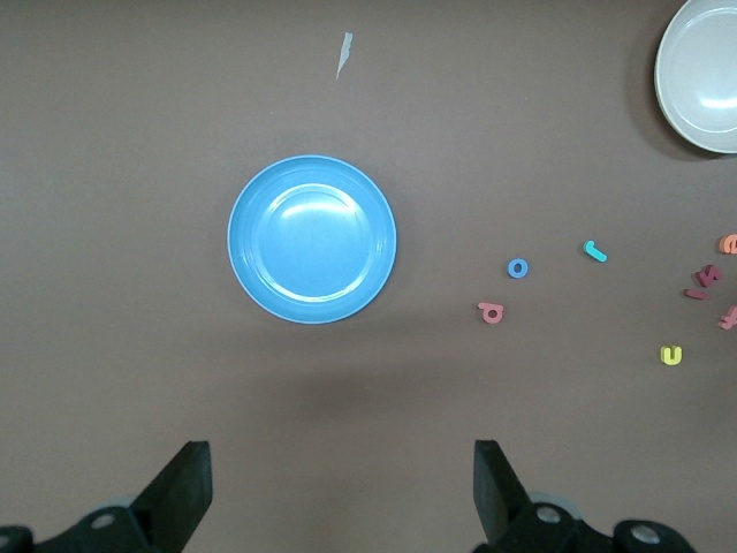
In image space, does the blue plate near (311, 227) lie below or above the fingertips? above
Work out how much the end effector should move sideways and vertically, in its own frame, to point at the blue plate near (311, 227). 6 centimeters left and 9 centimeters up
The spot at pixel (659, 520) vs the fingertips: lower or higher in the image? lower
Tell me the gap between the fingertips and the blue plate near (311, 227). around 40 centimeters
